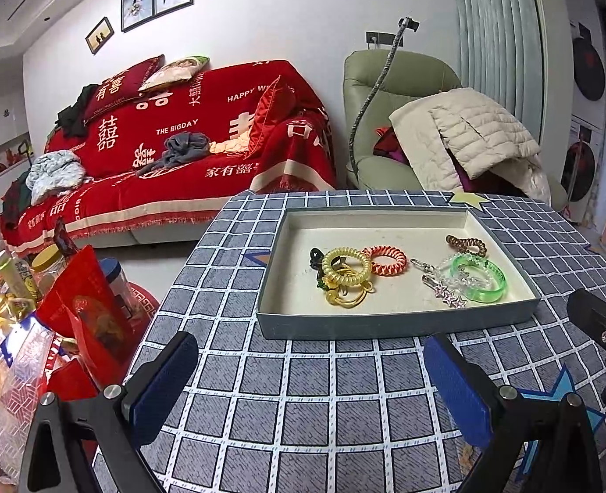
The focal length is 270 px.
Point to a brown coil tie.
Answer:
[465, 243]

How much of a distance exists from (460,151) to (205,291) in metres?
0.736

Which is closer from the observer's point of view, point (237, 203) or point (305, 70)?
point (237, 203)

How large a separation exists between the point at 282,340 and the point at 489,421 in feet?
0.674

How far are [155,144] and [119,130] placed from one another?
15.34 inches

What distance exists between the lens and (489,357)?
0.191m

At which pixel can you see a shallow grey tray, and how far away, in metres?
(394,327), 0.217 metres

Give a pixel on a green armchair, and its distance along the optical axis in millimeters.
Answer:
(394, 100), 1156 millimeters

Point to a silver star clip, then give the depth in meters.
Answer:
(449, 296), 0.261 meters

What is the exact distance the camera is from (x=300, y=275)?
313 mm

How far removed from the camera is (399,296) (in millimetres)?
271

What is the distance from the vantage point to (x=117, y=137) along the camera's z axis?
148.2 cm

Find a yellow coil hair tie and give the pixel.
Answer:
(346, 264)

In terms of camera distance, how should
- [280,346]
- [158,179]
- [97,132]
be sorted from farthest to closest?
[97,132] > [158,179] > [280,346]

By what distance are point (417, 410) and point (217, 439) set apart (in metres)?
0.154

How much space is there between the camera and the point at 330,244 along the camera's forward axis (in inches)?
14.31

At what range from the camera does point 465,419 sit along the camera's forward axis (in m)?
0.062

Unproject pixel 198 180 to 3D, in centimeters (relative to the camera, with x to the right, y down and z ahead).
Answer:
(-44.2, -28.3, 106.9)

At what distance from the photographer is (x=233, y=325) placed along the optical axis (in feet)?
0.843

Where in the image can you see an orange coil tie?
(384, 259)

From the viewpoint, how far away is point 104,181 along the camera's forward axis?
4.173 feet

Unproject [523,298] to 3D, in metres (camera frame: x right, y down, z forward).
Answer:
(0.247, 0.056, 0.225)
